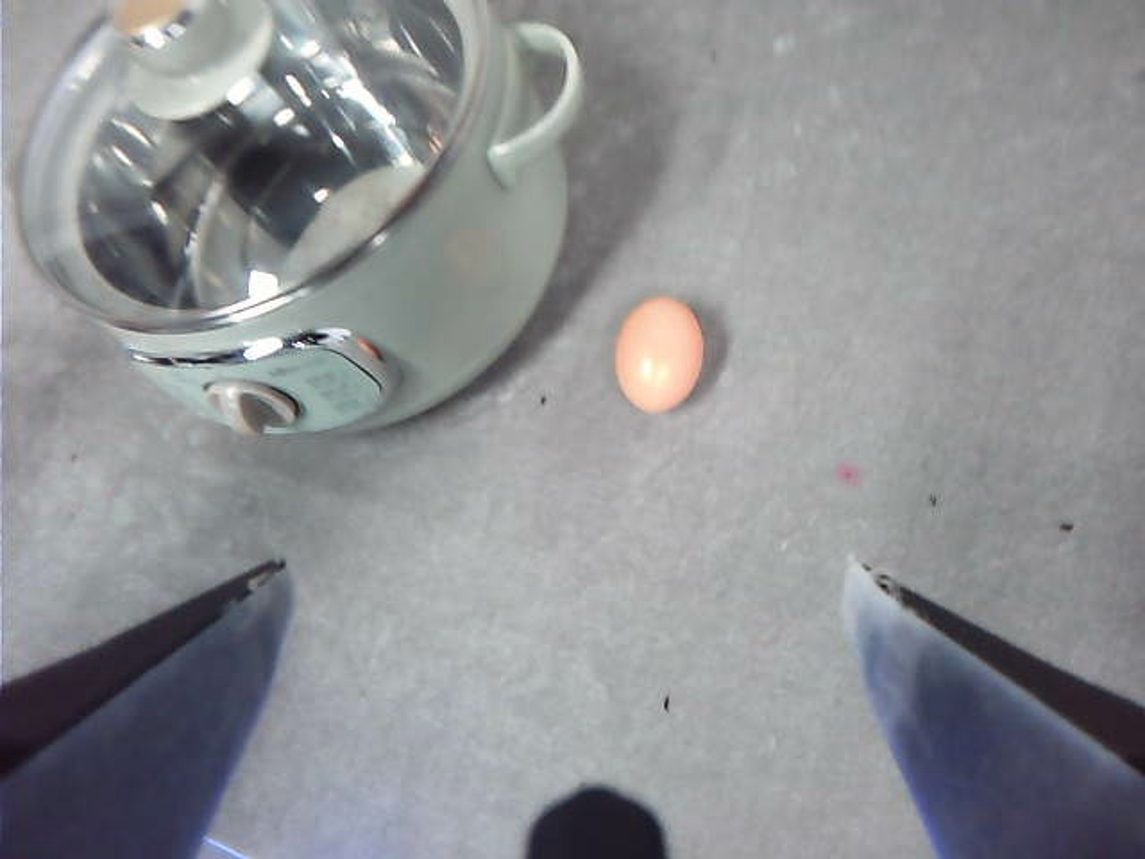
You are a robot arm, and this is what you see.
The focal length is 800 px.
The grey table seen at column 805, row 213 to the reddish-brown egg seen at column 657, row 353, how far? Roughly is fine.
12 cm.

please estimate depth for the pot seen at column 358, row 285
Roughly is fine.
32 cm.

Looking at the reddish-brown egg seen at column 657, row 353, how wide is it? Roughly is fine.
4 cm.

